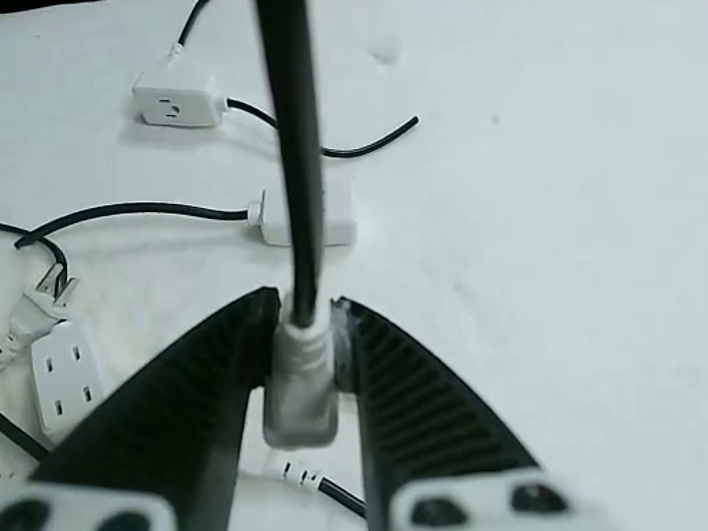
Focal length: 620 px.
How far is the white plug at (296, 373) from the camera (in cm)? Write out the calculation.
Physical size ~ 1.2 cm
Endpoints: (271, 372), (334, 375)
Size in pixels = sqrt((334 - 271)**2 + (375 - 372)**2) = 63 px
Depth = focal length * physical size / size in pixels = 620 * 1.2 / 63 = 11.8 cm
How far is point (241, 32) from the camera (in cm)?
44.0
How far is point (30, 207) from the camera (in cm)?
35.3
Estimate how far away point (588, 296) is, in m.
0.292
